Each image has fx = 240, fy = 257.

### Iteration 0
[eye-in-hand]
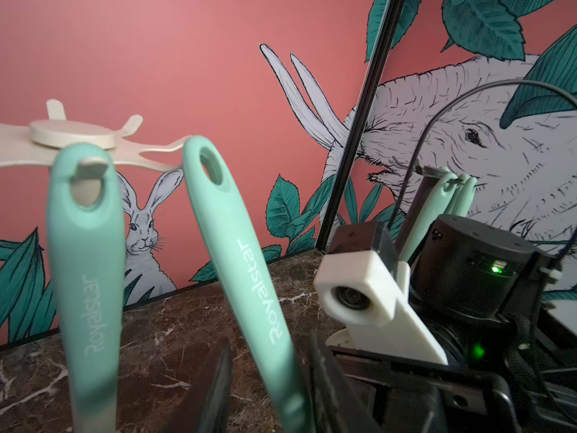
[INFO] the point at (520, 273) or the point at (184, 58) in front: the point at (520, 273)
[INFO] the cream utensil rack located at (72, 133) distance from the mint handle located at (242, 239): 7 centimetres
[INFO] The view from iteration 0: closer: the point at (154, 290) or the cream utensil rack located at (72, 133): the cream utensil rack located at (72, 133)

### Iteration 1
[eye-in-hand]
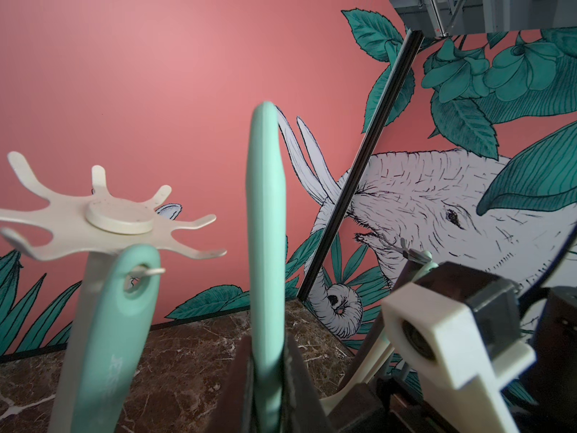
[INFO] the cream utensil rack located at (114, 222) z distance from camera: 9 centimetres
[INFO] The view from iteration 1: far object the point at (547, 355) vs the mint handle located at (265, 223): the point at (547, 355)
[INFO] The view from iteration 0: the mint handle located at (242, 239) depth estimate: 8 centimetres
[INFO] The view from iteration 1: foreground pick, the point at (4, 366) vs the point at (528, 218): the point at (4, 366)
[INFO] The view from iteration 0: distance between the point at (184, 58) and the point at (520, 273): 53 centimetres
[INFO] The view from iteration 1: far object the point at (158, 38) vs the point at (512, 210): the point at (512, 210)
